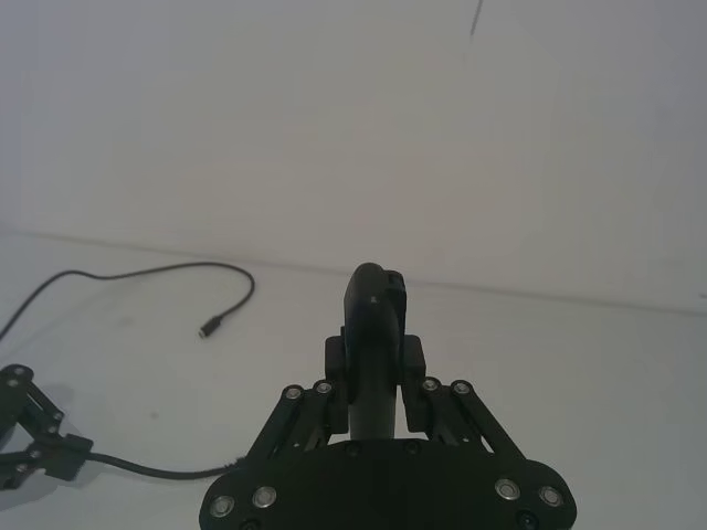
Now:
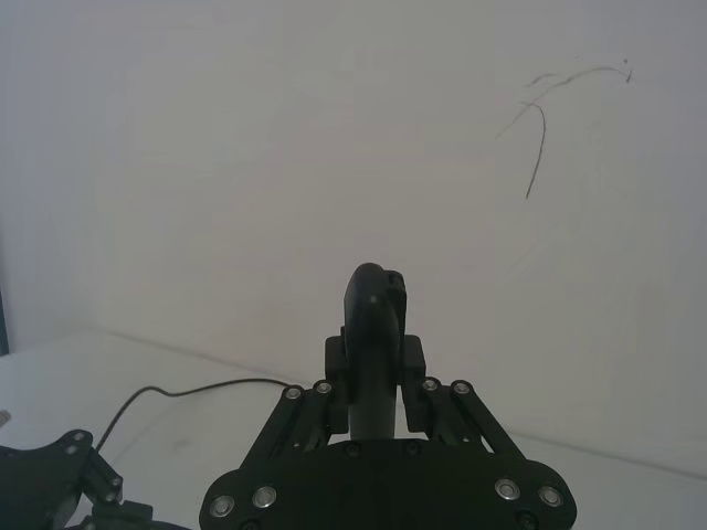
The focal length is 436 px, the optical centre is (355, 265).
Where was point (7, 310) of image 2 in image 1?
out of view
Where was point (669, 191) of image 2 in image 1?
[618, 16]
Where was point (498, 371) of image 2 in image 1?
[448, 228]
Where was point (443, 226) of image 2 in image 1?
[386, 75]
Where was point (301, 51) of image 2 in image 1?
out of view
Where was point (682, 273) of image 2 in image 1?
[625, 107]
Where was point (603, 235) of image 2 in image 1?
[551, 72]
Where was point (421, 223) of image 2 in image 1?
[363, 73]
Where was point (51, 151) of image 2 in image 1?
out of view
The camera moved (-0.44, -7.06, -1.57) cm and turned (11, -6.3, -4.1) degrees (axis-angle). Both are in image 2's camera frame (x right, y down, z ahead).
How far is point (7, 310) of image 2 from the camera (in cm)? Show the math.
Match in image 1: out of view, so can't triangulate
Estimated depth ~ 90.7 cm
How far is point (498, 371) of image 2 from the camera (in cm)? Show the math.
Match in image 1: (448, 228)
Lens distortion: small
With the camera's turn undone = (448, 228) rotated by (-11, 6.3, 4.1) degrees = (500, 321)
Shift in y = 321 - 371 = -50 px
Pixels from centre = 321 - 265 = 56 px
Depth = (focal length * move down - pixels from centre * move ahead) / shift = (436 * (-7.06) - 56 * (-1.57)) / (-50) = (-3078.16 - (-87.92)) / (-50) = -2990.24 / (-50) = 59.8 cm
